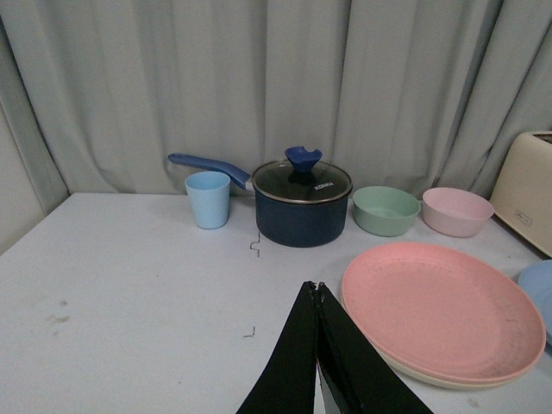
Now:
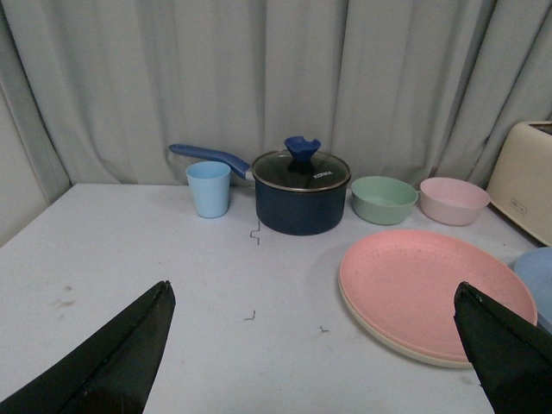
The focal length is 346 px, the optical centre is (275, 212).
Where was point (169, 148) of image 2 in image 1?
[168, 158]
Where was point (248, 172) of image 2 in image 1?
[248, 183]
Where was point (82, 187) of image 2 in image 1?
[80, 197]
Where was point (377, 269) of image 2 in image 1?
[379, 283]
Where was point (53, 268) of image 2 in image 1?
[48, 281]
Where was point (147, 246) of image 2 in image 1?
[145, 258]
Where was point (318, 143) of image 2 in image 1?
[319, 154]
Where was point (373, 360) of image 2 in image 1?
hidden
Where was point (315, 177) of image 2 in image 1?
[316, 188]
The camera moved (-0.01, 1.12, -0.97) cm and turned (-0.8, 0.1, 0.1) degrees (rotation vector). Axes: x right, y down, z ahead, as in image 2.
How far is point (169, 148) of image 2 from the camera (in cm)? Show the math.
Match in image 1: (168, 158)
Lens distortion: small
With the camera's turn undone = (168, 158) rotated by (0.8, -0.1, -0.1) degrees = (167, 153)
Disparity in y = 153 - 148 = 5 px, too small to triangulate
Depth ~ 66.3 cm
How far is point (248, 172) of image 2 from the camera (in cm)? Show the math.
Match in image 1: (248, 183)
Lens distortion: small
With the camera's turn undone = (248, 183) rotated by (0.8, -0.1, -0.1) degrees = (247, 178)
Disparity in y = 178 - 172 = 6 px, too small to triangulate
Depth ~ 61.6 cm
